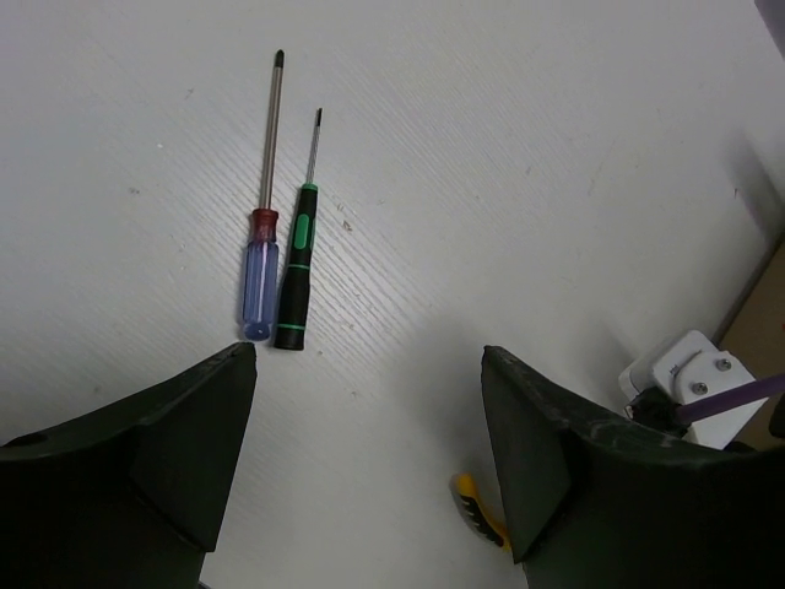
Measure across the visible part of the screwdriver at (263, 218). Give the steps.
True size ≈ 15.0 cm
Edge pixels: (257, 340), (271, 85)
Apparent size = √((271 − 257)² + (340 − 85)²) = 255 px
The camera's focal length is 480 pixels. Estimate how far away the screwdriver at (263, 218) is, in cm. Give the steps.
Distance from the camera = focal length × true size / apparent size = 480 × 15.0 / 255 = 28.2 cm
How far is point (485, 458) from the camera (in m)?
0.341
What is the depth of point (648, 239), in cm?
41.4
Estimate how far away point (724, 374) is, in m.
0.216
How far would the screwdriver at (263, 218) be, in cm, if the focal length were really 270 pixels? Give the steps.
Distance from the camera = focal length × true size / apparent size = 270 × 15.0 / 255 = 15.9 cm
